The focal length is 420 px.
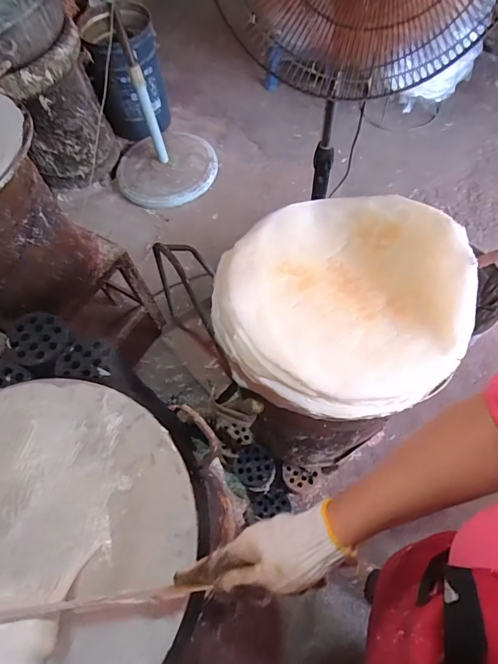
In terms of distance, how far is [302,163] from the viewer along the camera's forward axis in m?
1.900

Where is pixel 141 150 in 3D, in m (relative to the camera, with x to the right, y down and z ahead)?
(-0.537, -0.903, 2.088)

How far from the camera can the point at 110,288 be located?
1.508 m

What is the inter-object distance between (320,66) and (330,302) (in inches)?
15.48

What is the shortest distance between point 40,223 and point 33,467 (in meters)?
0.592

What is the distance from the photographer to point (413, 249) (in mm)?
654

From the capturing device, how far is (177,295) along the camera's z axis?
156.7 cm

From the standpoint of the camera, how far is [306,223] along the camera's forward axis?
734 millimetres

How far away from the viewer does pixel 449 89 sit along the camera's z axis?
2.018m

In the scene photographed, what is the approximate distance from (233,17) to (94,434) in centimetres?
65.0

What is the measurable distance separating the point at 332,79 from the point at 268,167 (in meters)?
1.219

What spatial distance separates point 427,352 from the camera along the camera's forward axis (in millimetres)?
598

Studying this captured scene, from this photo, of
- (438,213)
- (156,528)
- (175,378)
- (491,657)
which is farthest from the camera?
(175,378)

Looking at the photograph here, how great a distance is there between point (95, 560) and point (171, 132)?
2.166 m

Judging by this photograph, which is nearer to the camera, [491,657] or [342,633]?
[491,657]

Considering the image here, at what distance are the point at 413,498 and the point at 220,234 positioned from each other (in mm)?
1518

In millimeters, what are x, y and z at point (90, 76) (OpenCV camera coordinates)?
(-734, -1182, 1940)

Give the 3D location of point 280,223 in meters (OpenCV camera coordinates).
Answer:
(0.055, -0.189, 0.730)

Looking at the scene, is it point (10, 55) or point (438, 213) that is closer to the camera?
point (438, 213)

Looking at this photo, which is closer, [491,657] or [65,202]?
[491,657]

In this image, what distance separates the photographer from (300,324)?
60.9 centimetres

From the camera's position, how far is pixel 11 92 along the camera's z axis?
1.546m

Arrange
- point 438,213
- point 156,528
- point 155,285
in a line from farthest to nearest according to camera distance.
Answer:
point 155,285, point 438,213, point 156,528
